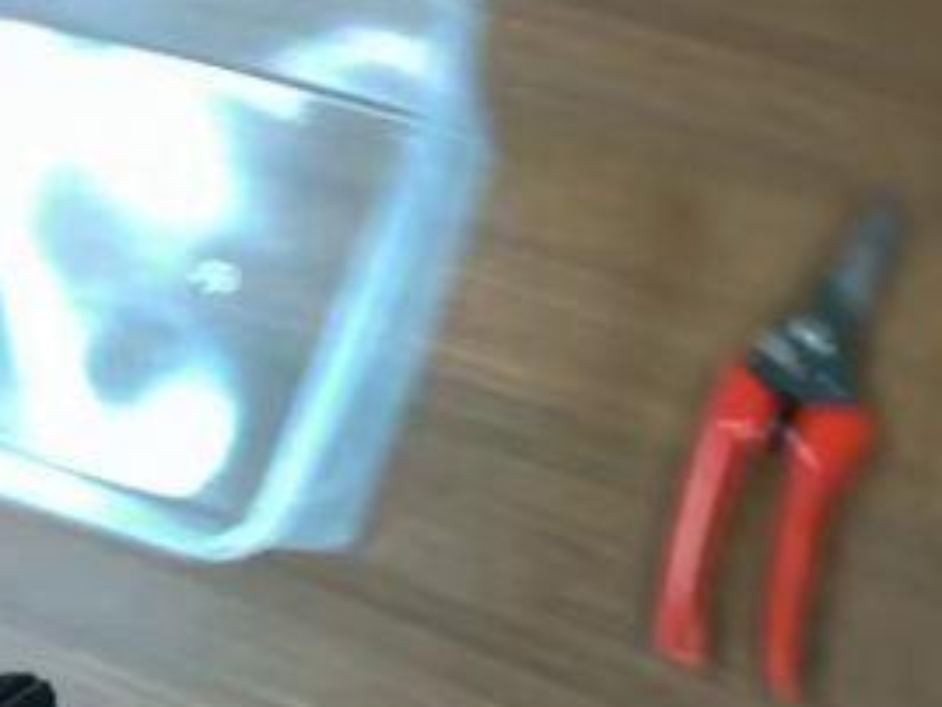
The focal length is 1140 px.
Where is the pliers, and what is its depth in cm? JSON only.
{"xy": [786, 411], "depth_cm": 37.7}
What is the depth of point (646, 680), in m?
0.365
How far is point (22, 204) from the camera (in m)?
0.429
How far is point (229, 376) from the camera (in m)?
0.404
